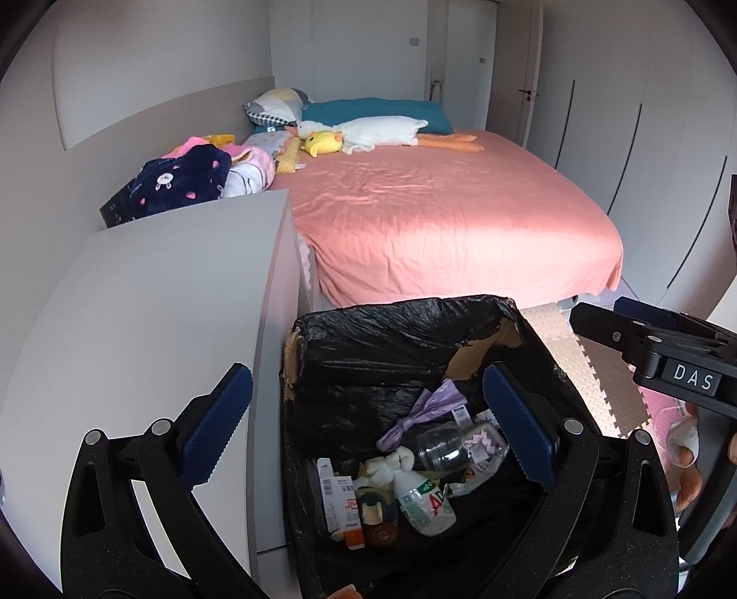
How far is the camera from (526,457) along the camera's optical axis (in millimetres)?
66

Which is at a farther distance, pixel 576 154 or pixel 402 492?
pixel 576 154

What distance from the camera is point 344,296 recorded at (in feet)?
3.223

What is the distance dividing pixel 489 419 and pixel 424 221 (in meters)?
0.668

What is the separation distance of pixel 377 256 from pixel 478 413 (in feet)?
1.944

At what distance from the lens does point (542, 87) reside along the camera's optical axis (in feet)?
5.682

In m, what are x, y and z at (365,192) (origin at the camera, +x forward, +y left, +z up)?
(1.037, 0.016, 0.383)

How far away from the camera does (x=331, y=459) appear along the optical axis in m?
0.388

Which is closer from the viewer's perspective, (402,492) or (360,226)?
(402,492)

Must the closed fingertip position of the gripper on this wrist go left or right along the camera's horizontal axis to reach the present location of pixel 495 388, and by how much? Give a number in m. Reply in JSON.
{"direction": "right", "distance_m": 0.048}

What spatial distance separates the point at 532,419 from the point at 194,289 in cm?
32.7

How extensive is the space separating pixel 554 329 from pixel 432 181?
2.892ft

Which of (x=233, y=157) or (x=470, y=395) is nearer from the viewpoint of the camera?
(x=470, y=395)

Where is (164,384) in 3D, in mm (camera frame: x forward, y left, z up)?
(194, 182, -81)

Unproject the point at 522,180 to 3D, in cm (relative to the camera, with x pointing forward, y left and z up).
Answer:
(118.5, -75.6, 55.8)

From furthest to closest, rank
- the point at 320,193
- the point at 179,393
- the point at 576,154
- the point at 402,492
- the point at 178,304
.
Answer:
1. the point at 576,154
2. the point at 320,193
3. the point at 402,492
4. the point at 178,304
5. the point at 179,393

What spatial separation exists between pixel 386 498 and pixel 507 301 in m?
0.340

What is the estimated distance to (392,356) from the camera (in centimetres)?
41.8

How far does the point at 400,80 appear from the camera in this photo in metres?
2.295

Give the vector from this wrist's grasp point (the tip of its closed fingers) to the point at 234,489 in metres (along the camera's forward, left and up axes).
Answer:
(0.013, 0.092, -0.099)

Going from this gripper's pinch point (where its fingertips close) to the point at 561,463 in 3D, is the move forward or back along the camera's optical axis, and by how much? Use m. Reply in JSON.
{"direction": "back", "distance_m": 0.078}

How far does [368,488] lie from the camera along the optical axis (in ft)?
1.189

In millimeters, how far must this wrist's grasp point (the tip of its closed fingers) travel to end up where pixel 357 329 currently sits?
243

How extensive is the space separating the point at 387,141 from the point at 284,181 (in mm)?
695

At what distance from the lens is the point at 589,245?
0.954 m

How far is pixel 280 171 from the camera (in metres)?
1.177

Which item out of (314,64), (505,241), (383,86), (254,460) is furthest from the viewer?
(383,86)
